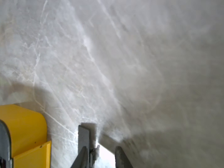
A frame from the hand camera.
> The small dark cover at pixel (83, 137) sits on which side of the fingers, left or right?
Left.
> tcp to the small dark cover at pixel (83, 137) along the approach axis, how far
0.7 in.
